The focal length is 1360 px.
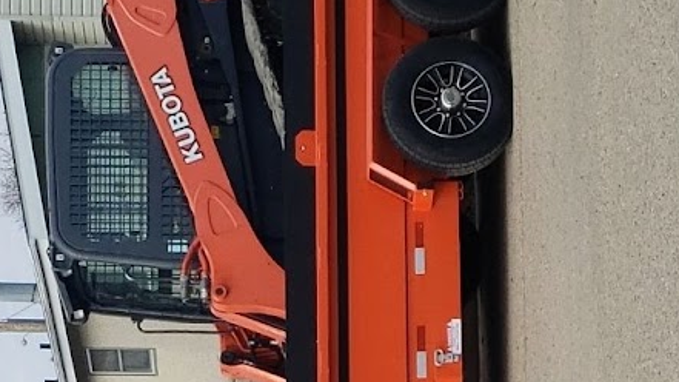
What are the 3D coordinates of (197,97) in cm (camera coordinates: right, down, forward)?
(-83, -55, 791)

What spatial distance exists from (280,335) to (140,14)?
2.04 meters

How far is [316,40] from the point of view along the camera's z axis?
7.02 metres

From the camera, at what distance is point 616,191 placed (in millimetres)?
5655

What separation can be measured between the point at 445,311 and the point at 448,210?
0.53 meters

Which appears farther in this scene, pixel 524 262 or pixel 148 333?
pixel 148 333

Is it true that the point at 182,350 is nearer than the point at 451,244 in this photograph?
No

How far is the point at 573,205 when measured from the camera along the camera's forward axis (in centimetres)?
621

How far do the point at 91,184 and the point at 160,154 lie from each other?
0.57 metres

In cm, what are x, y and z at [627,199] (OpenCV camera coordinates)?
(116, 3, 552)

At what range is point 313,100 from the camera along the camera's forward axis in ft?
23.3

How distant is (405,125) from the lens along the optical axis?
7.00 meters

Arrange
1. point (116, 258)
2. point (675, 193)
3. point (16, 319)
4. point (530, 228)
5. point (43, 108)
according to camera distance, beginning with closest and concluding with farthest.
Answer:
1. point (675, 193)
2. point (530, 228)
3. point (116, 258)
4. point (43, 108)
5. point (16, 319)

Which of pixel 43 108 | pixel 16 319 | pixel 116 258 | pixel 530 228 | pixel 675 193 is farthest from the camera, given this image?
pixel 16 319

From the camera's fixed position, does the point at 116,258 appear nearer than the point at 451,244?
No

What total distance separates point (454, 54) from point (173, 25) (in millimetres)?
1790

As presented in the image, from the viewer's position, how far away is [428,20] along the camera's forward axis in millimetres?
7072

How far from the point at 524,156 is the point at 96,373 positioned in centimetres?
810

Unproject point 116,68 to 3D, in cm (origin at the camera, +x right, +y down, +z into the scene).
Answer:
(-160, -88, 965)

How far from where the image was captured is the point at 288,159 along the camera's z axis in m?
7.08

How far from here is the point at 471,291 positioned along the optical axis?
7918mm

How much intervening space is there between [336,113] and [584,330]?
6.06 ft

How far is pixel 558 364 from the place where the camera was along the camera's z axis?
6475 mm
